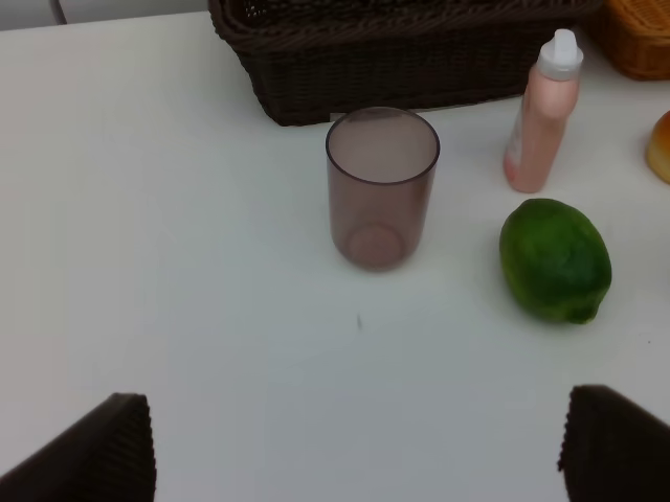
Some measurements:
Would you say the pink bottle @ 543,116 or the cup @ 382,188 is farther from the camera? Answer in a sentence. Between the pink bottle @ 543,116 and the cup @ 382,188, the one lying at greater depth is the pink bottle.
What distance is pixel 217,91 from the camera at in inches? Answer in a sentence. The distance between the lens and pixel 217,91 is 23.7 inches.
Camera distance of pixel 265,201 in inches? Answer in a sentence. The distance between the camera and pixel 265,201 comes out to 20.1 inches.
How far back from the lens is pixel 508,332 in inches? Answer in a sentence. Seen from the camera, pixel 508,332 lies at a depth of 17.0 inches.
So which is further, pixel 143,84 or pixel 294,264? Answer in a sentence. Of pixel 143,84 and pixel 294,264, the more distant from the viewpoint is pixel 143,84.
